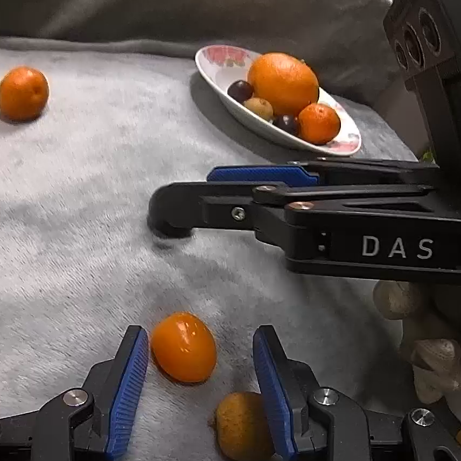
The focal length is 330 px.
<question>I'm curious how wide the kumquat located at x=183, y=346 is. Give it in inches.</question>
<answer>Around 1.1 inches across.</answer>
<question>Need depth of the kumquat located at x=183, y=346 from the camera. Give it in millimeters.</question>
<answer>Close to 121 millimeters.</answer>
